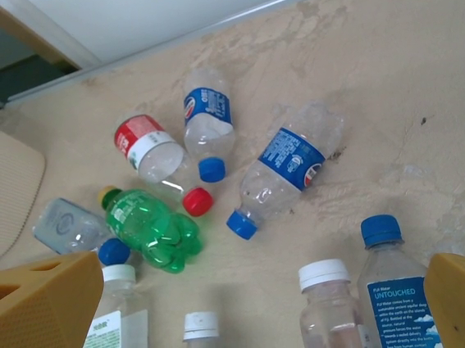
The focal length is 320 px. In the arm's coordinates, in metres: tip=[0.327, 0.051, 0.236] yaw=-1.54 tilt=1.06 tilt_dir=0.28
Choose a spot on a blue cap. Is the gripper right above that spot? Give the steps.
Blue cap: at (380, 228)
Going straight down, the gripper lands at: (359, 312)
Gap right in the image ≈ 0.024 m
Gap up in the image ≈ 0.060 m
Image right, in the arm's axes = (cos(yaw), sin(yaw)) = (cos(-1.54), sin(-1.54)) = (0.031, -1.000)
Image up, in the arm's axes = (-sin(yaw), cos(yaw)) = (1.000, 0.031)
Move = gap right × image right + gap up × image up = 0.024 × (0.031, -1.000) + 0.060 × (1.000, 0.031) = (0.061, -0.022) m
New position = tip + move = (0.327, 0.051) + (0.061, -0.022) = (0.388, 0.029) m
Distance to move = √(0.061² + (-0.022)²) = 0.065 m
Lined up (within 0.02 m)? 0.065 ≥ 0.02, so no
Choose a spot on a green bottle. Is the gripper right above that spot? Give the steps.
Green bottle: at (162, 234)
Going straight down, the gripper lands at: (359, 312)
Gap right in the image ≈ -0.186 m
Gap up in the image ≈ 0.076 m
Image right, in the arm's axes = (cos(yaw), sin(yaw)) = (cos(-1.54), sin(-1.54)) = (0.031, -1.000)
Image up, in the arm's axes = (-sin(yaw), cos(yaw)) = (1.000, 0.031)
Move = gap right × image right + gap up × image up = -0.186 × (0.031, -1.000) + 0.076 × (1.000, 0.031) = (0.070, 0.188) m
New position = tip + move = (0.327, 0.051) + (0.070, 0.188) = (0.397, 0.239) m
Distance to move = √(0.070² + 0.188²) = 0.201 m
Lined up (within 0.02 m)? 0.201 ≥ 0.02, so no
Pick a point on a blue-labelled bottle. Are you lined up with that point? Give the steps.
Blue-labelled bottle: at (210, 134)
Going straight down, the gripper lands at: (359, 312)
Gap right in the image ≈ -0.144 m
Gap up in the image ≈ 0.191 m
Image right, in the arm's axes = (cos(yaw), sin(yaw)) = (cos(-1.54), sin(-1.54)) = (0.031, -1.000)
Image up, in the arm's axes = (-sin(yaw), cos(yaw)) = (1.000, 0.031)
Move = gap right × image right + gap up × image up = -0.144 × (0.031, -1.000) + 0.191 × (1.000, 0.031) = (0.187, 0.150) m
New position = tip + move = (0.327, 0.051) + (0.187, 0.150) = (0.514, 0.201) m
Distance to move = √(0.187² + 0.150²) = 0.240 m
Lined up (within 0.02 m)? 0.240 ≥ 0.02, so no
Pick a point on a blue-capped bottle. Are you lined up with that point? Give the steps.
Blue-capped bottle: at (283, 171)
Going straight down, the gripper lands at: (359, 312)
Gap right in the image ≈ -0.052 m
Gap up in the image ≈ 0.122 m
Image right, in the arm's axes = (cos(yaw), sin(yaw)) = (cos(-1.54), sin(-1.54)) = (0.031, -1.000)
Image up, in the arm's axes = (-sin(yaw), cos(yaw)) = (1.000, 0.031)
Move = gap right × image right + gap up × image up = -0.052 × (0.031, -1.000) + 0.122 × (1.000, 0.031) = (0.120, 0.056) m
New position = tip + move = (0.327, 0.051) + (0.120, 0.056) = (0.447, 0.107) m
Distance to move = √(0.120² + 0.056²) = 0.132 m
Lined up (within 0.02 m)? 0.132 ≥ 0.02, so no
